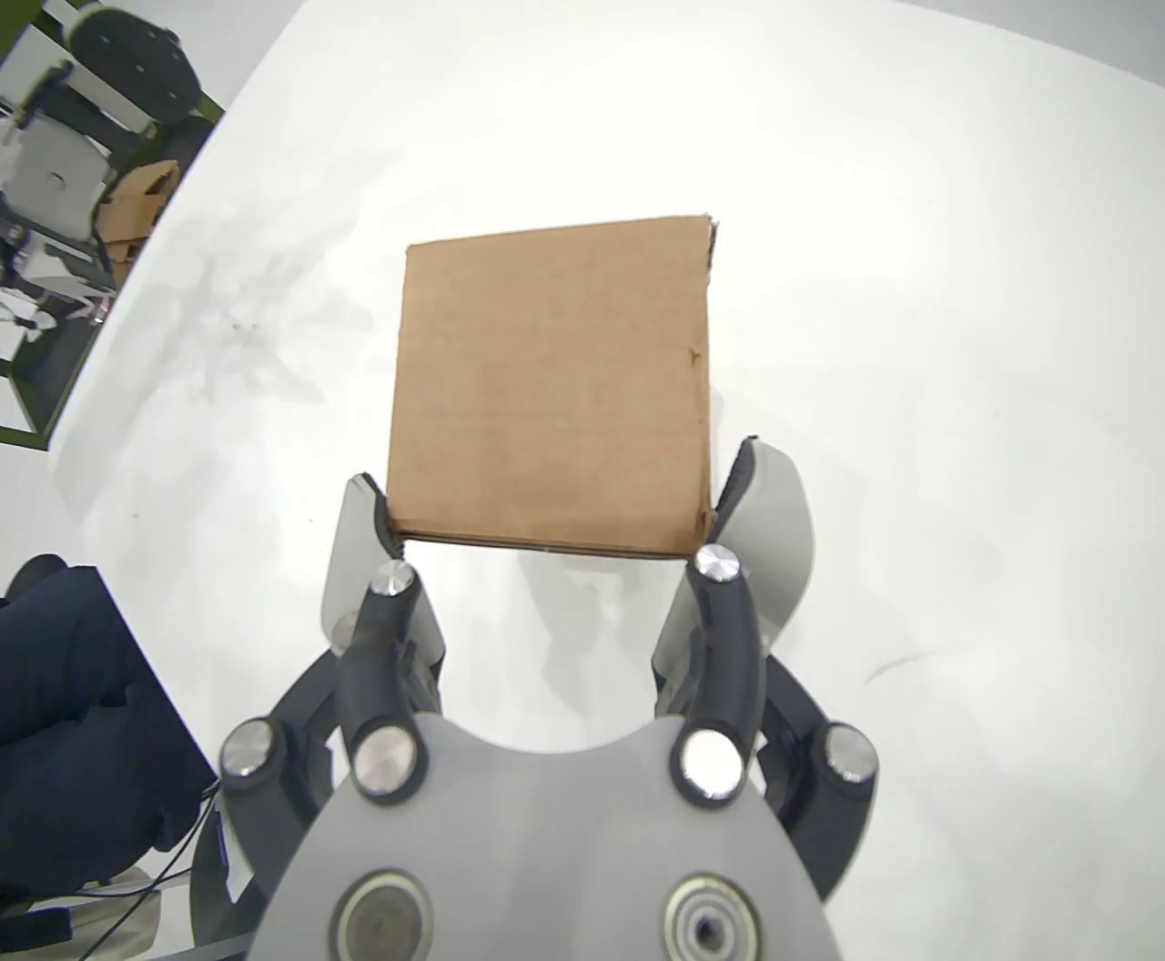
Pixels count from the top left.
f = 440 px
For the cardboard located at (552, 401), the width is 7.8 centimetres.
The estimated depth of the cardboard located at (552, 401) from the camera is 10.3 centimetres.
